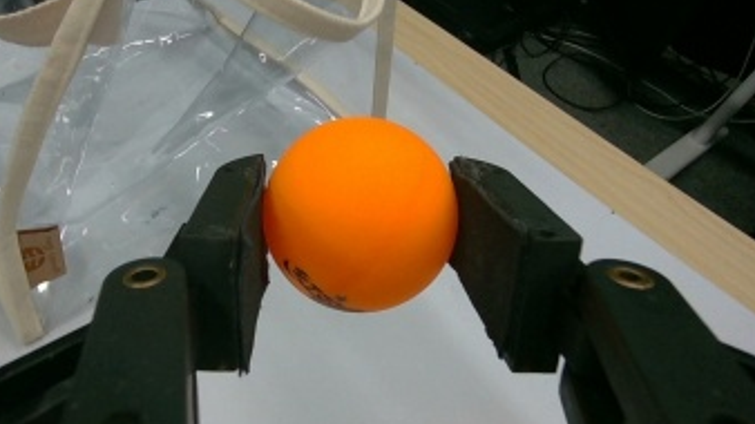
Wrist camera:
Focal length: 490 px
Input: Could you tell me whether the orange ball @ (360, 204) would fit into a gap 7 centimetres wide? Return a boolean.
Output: True
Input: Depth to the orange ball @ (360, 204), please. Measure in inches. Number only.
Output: 2.9
